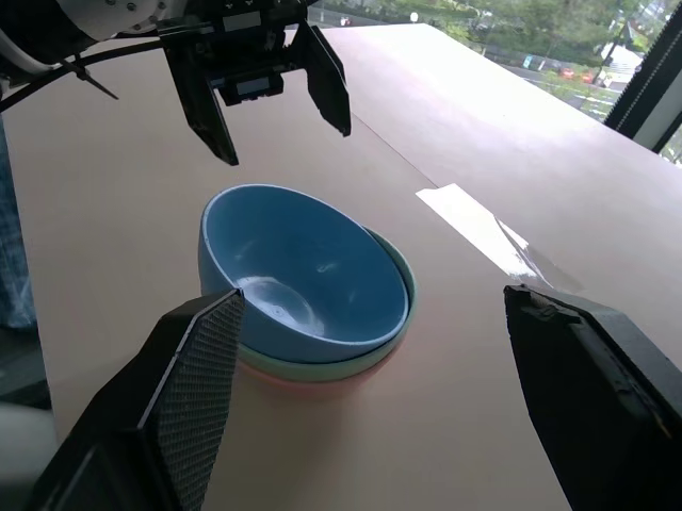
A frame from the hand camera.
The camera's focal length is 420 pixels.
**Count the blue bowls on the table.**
One blue bowl.

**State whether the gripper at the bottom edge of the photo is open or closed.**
It is open.

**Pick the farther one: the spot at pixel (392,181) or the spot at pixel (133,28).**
the spot at pixel (392,181)

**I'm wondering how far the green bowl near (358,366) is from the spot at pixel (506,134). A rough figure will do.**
511mm

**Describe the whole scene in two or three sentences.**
A stack of bowls sits on a pale tabletop, with a tilted blue bowl on top of a green one and a pink one underneath. Black gripper jaws frame the bottom of the view, and another black robot gripper reaches in from the top. A strip of shiny tape is stuck to the table on the right, and greenery and a street are visible through a window beyond.

